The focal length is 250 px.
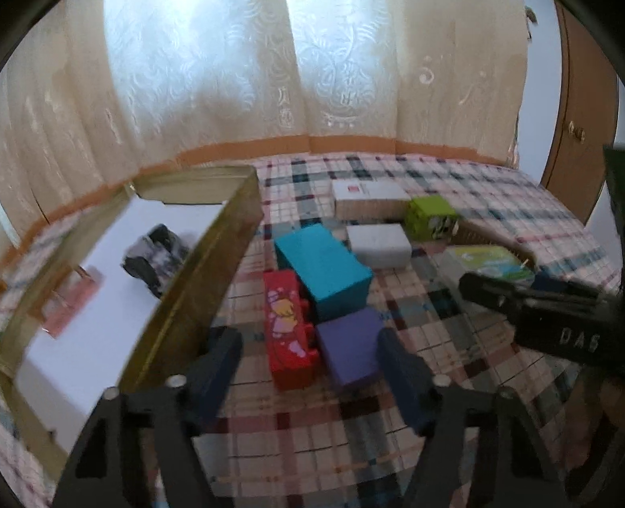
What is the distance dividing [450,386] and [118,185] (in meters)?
0.487

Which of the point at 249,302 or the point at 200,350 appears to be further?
the point at 249,302

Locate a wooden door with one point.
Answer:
(583,116)

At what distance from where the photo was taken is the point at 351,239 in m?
0.184

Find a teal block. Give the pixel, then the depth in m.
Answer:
[323,266], 0.149 m

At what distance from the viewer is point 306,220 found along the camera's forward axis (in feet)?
0.784

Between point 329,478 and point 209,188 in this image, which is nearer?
point 329,478

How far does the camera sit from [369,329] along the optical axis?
0.129 meters

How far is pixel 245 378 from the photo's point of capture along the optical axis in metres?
0.125

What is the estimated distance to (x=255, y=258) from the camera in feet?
0.658

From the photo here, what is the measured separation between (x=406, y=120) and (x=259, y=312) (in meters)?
0.379

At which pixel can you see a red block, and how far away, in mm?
(289, 328), 117 mm

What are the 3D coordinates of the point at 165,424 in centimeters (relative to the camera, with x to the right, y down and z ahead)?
(-4.1, 4.7, 4.7)

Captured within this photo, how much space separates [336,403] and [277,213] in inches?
7.49

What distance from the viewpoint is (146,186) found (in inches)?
10.17

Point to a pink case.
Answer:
(71, 300)

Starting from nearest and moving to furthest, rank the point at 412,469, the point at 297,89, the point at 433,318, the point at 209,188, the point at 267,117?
the point at 412,469 → the point at 433,318 → the point at 209,188 → the point at 297,89 → the point at 267,117

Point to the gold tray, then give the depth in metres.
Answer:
[219,252], 0.162 metres

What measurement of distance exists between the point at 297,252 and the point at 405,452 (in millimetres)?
137

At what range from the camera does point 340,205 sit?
8.85 inches

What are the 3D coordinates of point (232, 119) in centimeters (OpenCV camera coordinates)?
(-11.9, -20.4, 31.6)

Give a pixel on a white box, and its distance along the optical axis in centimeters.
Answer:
(379, 244), 17.9 centimeters

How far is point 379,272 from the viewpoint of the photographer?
0.186 meters
